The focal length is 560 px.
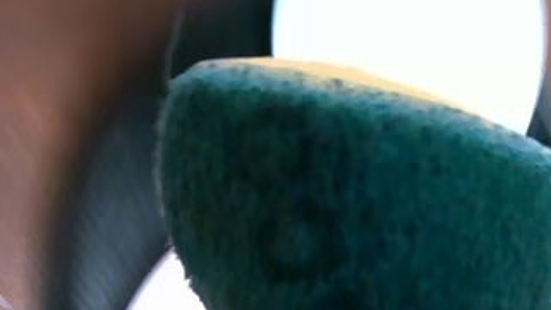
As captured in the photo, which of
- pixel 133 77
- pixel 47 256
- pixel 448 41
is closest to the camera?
pixel 47 256

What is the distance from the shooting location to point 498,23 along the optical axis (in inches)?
12.75

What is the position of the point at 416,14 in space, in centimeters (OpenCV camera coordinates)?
(7.9, -7.8, 30.7)

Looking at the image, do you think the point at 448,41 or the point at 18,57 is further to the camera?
the point at 448,41

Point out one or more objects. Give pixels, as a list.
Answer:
- sponge [388, 266]

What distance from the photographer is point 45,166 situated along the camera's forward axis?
24.5cm

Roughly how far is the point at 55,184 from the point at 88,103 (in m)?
0.036

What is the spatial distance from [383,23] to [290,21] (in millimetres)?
58

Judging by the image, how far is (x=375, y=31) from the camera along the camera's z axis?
296mm

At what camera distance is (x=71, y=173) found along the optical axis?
0.814 ft

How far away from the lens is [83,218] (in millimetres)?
246

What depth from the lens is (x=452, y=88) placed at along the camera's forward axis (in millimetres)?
321

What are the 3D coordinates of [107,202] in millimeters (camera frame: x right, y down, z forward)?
(-69, 21, 249)

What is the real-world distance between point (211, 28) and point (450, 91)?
0.142 meters

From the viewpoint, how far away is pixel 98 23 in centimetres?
25.8

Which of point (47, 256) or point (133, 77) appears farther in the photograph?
point (133, 77)

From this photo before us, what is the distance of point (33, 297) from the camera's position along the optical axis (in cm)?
23.8
